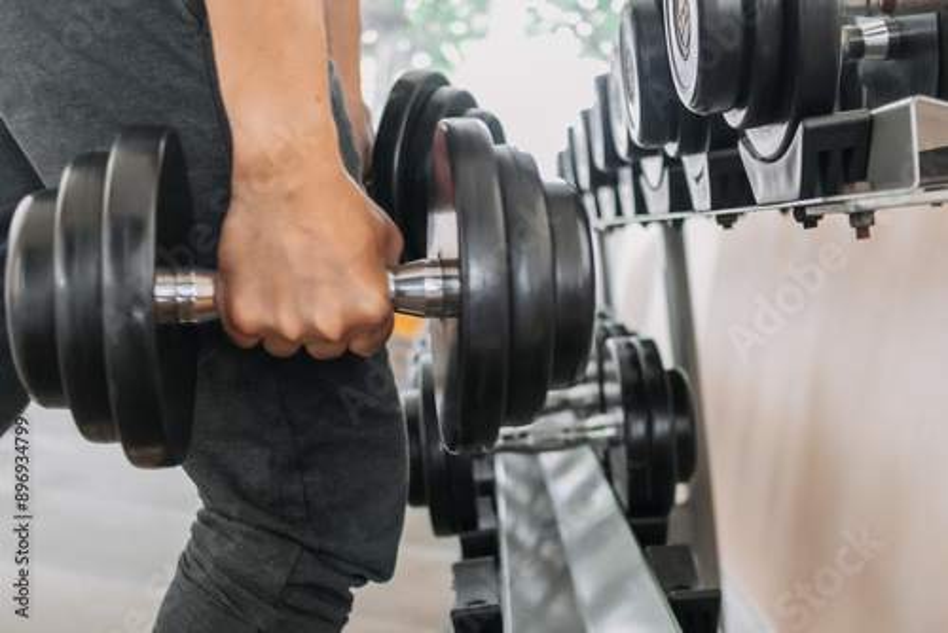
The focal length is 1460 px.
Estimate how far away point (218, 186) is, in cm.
83.0
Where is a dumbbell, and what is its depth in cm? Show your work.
Position in the image: (165, 290)
Opposite edges: (6, 296), (592, 279)
Size in the image = √((592 - 6)² + (296 - 279)²) = 586 px
Actual size ≈ 29.5 cm
Depth = focal length × actual size / size in the image = 1460 × 29.5 / 586 = 73.5 cm
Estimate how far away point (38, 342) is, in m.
0.734
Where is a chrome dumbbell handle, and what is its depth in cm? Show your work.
Position in the image: (404, 290)
Opposite edges: (158, 298), (457, 287)
Size in the image = √((457 - 158)² + (298 - 287)²) = 299 px
Actual size ≈ 15.9 cm
Depth = focal length × actual size / size in the image = 1460 × 15.9 / 299 = 77.6 cm
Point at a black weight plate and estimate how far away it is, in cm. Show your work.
Position in the image: (133, 302)
Opposite edges: (141, 127), (152, 465)
Size in the image = √((152 - 141)² + (465 - 127)²) = 338 px
Actual size ≈ 16.7 cm
Depth = focal length × actual size / size in the image = 1460 × 16.7 / 338 = 72.1 cm
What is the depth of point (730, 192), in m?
0.895
